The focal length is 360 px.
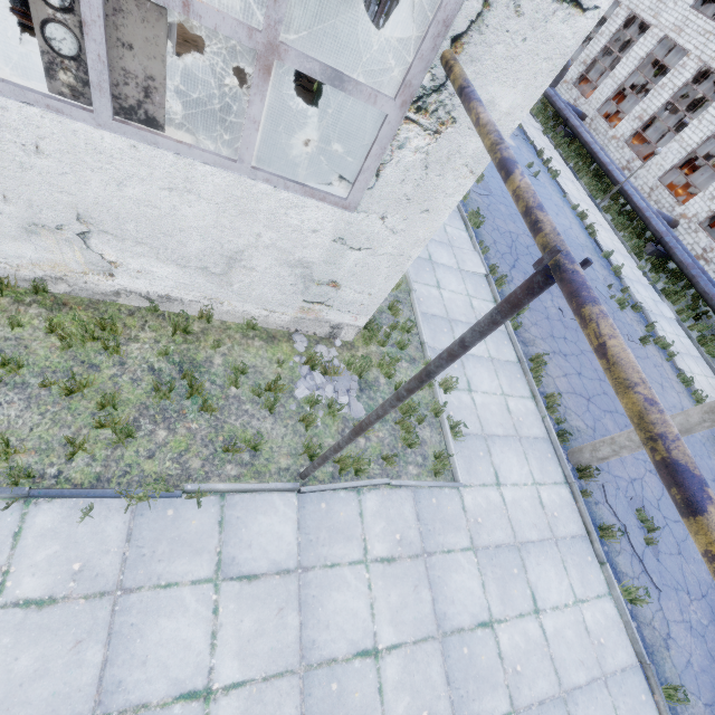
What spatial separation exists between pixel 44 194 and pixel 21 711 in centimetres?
499

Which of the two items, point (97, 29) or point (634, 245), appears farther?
point (634, 245)

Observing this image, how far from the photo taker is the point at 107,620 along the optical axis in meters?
3.68

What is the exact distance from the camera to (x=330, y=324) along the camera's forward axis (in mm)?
6531

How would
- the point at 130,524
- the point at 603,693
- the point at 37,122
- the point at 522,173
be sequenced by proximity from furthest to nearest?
the point at 603,693
the point at 130,524
the point at 37,122
the point at 522,173

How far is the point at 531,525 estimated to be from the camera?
6688mm

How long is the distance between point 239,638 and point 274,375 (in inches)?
136

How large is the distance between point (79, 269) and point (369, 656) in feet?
20.7

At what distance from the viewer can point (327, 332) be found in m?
6.73

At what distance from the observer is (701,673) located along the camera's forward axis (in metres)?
6.64

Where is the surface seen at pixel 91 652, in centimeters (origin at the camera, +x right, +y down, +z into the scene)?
(-262, 291, 352)

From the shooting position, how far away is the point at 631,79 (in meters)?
32.2

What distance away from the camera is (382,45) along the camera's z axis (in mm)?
7277

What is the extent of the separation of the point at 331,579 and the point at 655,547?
24.9 ft

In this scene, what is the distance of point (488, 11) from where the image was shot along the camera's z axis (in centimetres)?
301

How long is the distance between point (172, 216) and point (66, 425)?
9.40ft

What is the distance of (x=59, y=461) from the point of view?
4172 millimetres

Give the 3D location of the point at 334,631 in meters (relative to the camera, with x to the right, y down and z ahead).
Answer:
(-0.29, 3.44, 4.49)

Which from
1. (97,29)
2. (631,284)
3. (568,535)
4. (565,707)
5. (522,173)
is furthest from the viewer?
(631,284)

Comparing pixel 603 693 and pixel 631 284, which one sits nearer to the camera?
pixel 603 693

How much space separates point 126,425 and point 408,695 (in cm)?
486

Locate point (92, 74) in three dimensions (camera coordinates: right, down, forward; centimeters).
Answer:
(-230, -246, 310)
